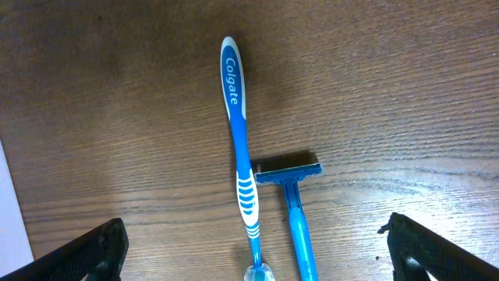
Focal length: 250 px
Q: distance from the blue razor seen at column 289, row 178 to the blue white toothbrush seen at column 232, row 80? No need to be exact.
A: 7 cm
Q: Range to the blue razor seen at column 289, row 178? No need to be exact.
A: 15 cm
